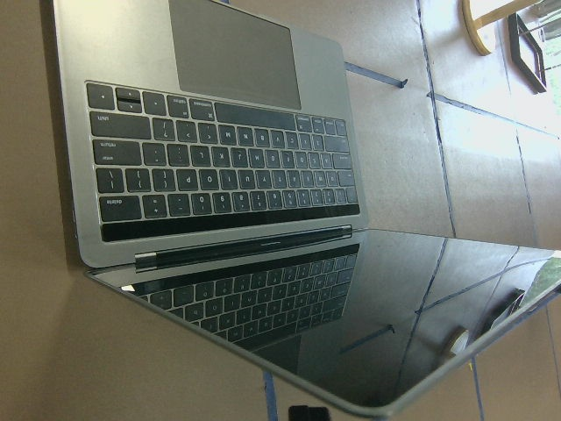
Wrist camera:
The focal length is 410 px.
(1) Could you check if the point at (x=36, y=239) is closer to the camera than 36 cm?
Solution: yes
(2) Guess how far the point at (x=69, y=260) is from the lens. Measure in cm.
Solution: about 24.9 cm
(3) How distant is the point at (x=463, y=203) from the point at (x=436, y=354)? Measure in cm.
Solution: about 58.5 cm
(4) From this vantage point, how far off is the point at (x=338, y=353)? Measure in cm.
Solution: about 13.5 cm
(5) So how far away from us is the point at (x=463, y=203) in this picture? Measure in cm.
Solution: about 66.2 cm
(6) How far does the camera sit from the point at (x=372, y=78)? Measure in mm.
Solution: about 523 mm
